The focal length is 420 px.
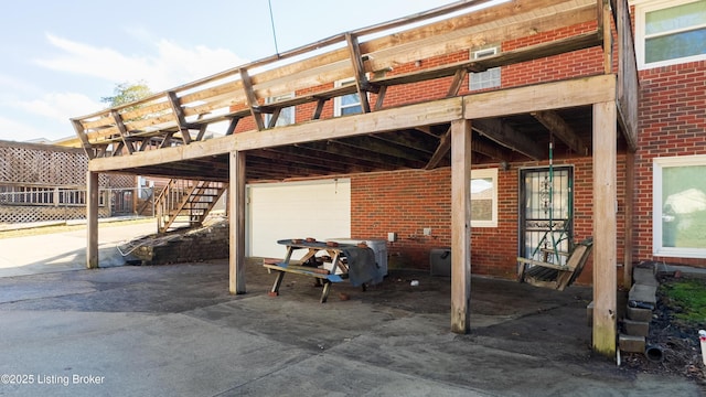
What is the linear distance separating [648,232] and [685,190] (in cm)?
86

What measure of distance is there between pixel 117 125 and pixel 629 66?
8.62 meters

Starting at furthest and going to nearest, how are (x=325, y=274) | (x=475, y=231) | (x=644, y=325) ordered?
(x=475, y=231), (x=325, y=274), (x=644, y=325)

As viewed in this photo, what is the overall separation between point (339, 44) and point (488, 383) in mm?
4073

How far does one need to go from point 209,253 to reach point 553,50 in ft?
34.2

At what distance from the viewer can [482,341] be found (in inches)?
173

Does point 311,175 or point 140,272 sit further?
point 311,175

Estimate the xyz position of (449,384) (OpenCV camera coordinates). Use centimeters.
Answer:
(76, 146, 329)

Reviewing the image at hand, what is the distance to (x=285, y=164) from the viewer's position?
9.45 m

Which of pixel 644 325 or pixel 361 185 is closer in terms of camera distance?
pixel 644 325

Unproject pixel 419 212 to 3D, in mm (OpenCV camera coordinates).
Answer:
(1527, 315, 9617)

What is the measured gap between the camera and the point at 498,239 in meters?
8.53

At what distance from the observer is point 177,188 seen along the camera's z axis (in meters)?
13.8

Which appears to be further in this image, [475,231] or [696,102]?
[475,231]

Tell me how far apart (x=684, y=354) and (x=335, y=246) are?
4.45 m

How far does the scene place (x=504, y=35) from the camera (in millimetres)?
4195

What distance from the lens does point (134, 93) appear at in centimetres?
2530

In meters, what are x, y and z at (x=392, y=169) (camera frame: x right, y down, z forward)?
(0.92, -0.69, 9.86)

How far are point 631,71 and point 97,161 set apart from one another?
1033 centimetres

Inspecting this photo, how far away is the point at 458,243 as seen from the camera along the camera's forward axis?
15.0ft

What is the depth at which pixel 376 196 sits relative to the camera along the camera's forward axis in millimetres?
10344

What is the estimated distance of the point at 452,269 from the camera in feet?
15.3

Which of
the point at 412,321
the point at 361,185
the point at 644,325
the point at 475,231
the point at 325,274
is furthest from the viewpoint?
the point at 361,185
